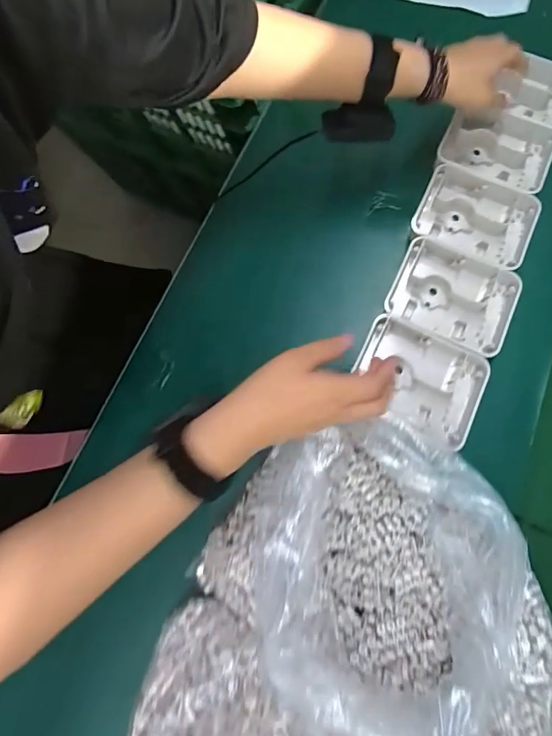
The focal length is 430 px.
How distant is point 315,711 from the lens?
1.244 ft

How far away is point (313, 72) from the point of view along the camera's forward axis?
314 mm

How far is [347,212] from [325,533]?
0.353m

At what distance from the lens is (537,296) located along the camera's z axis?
0.549 meters

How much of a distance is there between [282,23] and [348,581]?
1.577 ft

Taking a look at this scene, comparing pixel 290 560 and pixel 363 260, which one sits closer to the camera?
pixel 290 560

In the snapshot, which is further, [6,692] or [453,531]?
[6,692]

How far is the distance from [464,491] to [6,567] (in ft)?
1.050

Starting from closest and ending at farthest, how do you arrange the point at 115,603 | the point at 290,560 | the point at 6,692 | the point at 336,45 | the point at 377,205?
the point at 336,45
the point at 290,560
the point at 377,205
the point at 6,692
the point at 115,603

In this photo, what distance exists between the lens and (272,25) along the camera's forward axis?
0.284 meters

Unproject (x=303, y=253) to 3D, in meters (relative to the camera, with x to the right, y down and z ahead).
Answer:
(0.042, -0.152, 0.530)

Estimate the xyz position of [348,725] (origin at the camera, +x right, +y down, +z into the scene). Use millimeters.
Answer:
(61, 239, 366)

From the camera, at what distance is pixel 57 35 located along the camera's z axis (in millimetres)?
198

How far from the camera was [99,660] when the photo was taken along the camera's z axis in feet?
2.550

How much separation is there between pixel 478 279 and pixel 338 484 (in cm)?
26.4

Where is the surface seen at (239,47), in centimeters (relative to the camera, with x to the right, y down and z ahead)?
(-2.6, -24.1, 28.3)

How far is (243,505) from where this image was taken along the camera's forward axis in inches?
18.32

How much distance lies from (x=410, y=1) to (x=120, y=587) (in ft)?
3.340

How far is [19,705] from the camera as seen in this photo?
74.7 centimetres

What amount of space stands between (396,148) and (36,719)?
846 mm

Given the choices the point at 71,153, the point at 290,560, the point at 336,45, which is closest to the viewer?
the point at 336,45

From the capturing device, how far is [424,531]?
0.430 metres

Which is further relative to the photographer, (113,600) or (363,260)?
(113,600)
